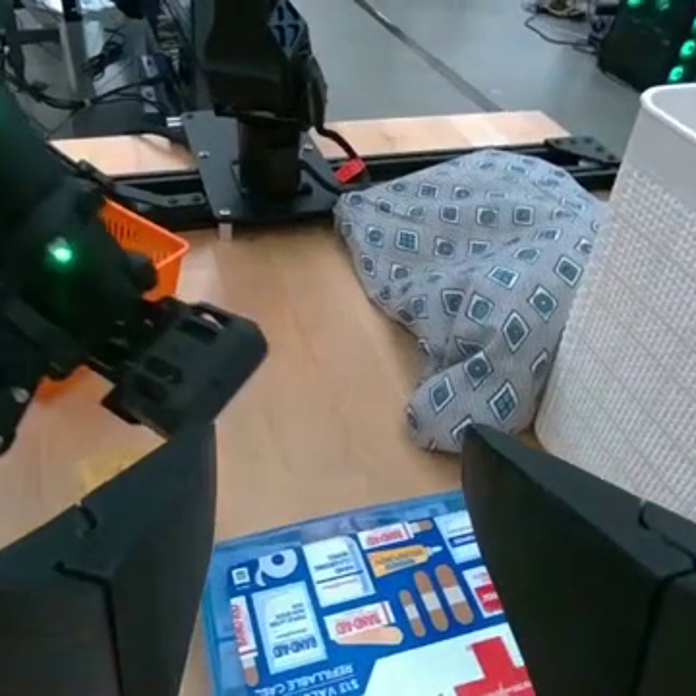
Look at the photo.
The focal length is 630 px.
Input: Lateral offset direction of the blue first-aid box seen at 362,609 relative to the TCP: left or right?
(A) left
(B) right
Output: B
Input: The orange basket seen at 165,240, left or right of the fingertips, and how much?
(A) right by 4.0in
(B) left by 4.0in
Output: B
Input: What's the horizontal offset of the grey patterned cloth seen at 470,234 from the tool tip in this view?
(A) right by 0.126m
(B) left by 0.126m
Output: A
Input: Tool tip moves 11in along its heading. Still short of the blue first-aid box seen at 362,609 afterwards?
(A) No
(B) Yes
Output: A
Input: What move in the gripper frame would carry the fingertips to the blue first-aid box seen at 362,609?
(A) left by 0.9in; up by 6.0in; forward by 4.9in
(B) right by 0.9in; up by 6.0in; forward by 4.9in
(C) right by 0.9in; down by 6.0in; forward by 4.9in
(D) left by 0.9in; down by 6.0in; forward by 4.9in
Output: C
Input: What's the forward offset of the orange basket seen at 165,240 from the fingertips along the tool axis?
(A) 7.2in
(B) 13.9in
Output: B
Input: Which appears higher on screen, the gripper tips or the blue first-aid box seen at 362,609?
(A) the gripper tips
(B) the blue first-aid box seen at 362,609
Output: A
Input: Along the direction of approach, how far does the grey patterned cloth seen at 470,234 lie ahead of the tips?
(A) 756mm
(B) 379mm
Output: B
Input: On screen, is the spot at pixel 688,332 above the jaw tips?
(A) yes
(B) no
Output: A
